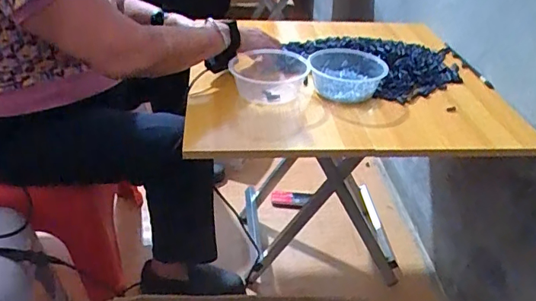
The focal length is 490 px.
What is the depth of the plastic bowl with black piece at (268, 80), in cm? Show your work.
Endpoints: (228, 69), (310, 69)
Actual size ~ 15.7 cm
Size in the image = 310 - 228 = 82 px
Distance from the camera = focal length * actual size / size in the image = 490 * 15.7 / 82 = 93.8 cm
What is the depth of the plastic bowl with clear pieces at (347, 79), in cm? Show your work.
Endpoints: (311, 72), (388, 72)
Actual size ~ 14.7 cm
Size in the image = 388 - 311 = 77 px
Distance from the camera = focal length * actual size / size in the image = 490 * 14.7 / 77 = 93.5 cm
